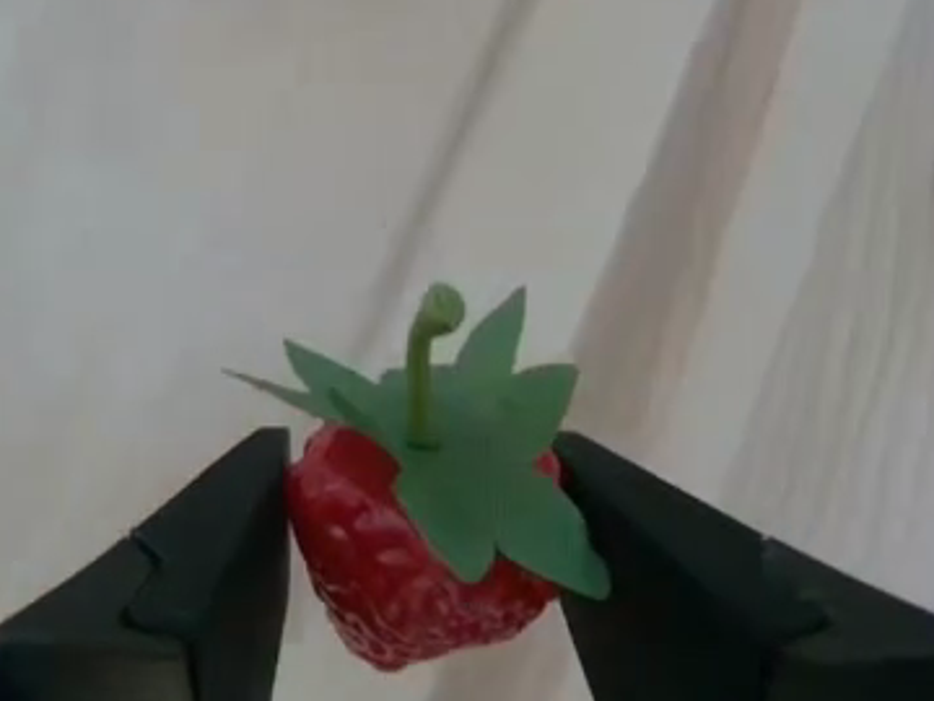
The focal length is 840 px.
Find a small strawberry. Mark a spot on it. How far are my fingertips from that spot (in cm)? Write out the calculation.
Where the fingertips would meet: at (430, 477), depth ≈ 11.0 cm
Small strawberry: at (439, 530), depth ≈ 8.2 cm
Ahead = object depth − fingertip depth = 8.2 − 11.0 = -2.8 cm
Right of the fingertips ≈ -0.2 cm
Down from the fingertips ≈ 0.1 cm
Total distance = √(ahead² + right² + down²) = √((-2.8)² + (-0.2)² + 0.1²) = 2.8 cm
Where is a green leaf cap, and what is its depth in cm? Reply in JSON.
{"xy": [463, 416], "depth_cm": 9.1}
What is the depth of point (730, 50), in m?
0.207
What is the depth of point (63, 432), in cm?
18.0
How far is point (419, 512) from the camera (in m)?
0.083
